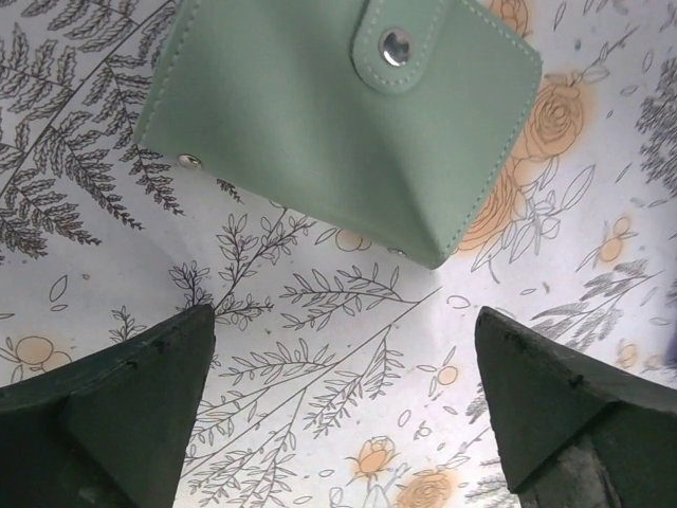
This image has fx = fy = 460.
The image puts the surface at 70,439 at a depth of 0.07 m.
The distance between the lens and the surface at 125,370 is 0.09 m.
Along the camera's viewing axis, the surface at 497,206 is 0.17 m out.
